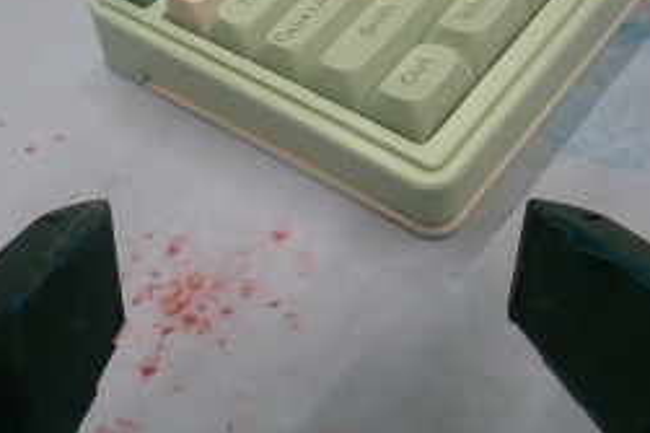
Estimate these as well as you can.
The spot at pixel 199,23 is 3.0 cm above the table.
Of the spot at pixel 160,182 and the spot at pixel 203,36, the spot at pixel 160,182 is lower.
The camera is 12.6 cm above the table.
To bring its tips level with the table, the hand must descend 3.6 cm.
